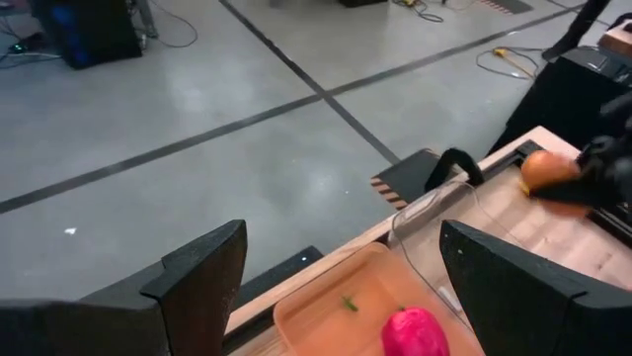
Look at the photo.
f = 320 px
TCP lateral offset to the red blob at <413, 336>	right 102 mm
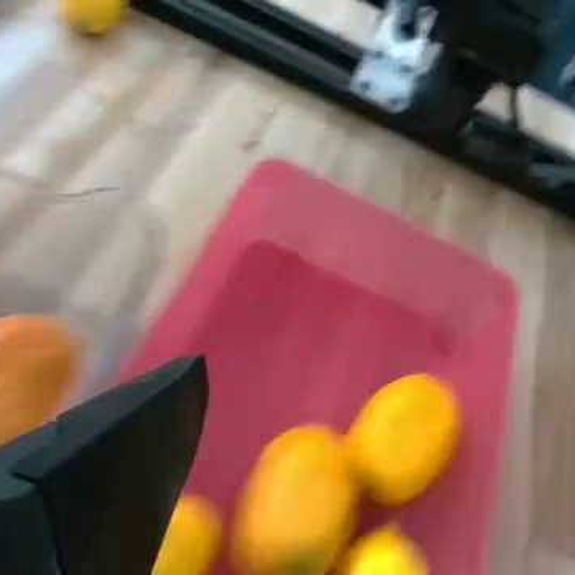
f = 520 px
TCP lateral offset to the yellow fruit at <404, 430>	right 17 mm
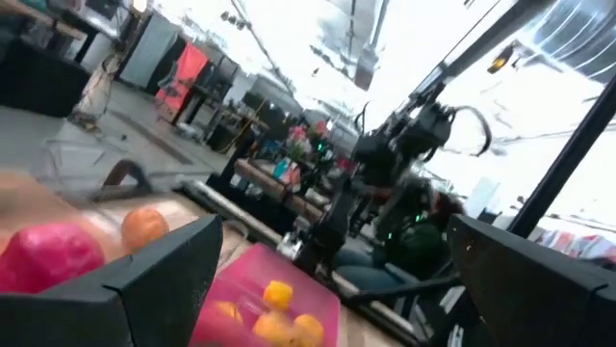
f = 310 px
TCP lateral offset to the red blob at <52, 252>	left 239 mm
